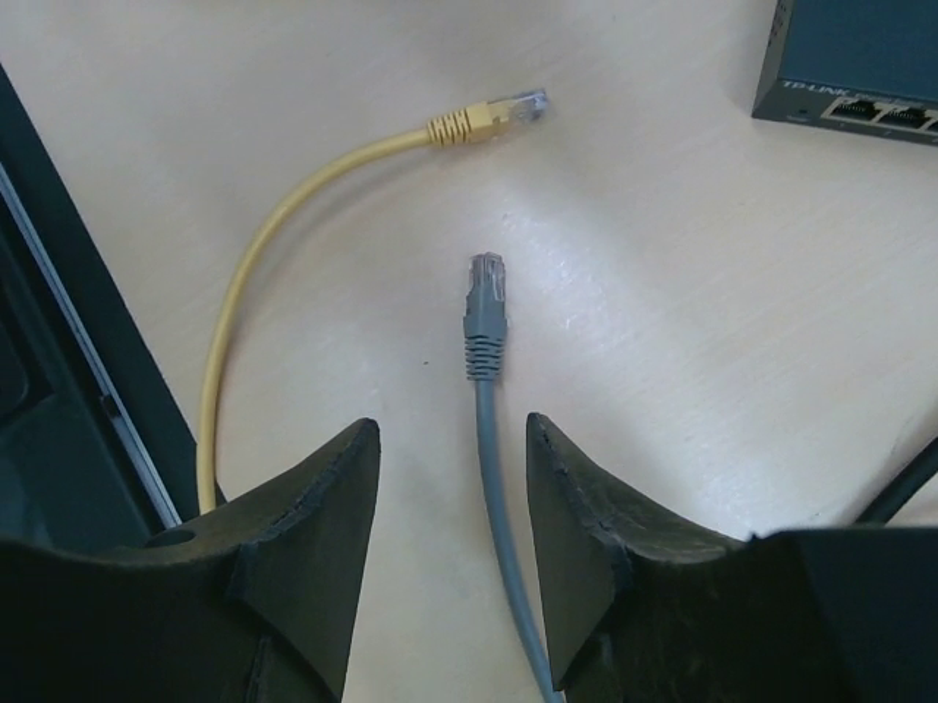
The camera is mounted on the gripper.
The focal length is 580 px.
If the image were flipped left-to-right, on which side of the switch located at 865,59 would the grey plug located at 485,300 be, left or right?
Right.
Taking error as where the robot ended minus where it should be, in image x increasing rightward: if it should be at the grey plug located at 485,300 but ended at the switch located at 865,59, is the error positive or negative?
Positive.
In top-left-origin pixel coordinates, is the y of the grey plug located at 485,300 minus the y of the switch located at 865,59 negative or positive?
Positive.
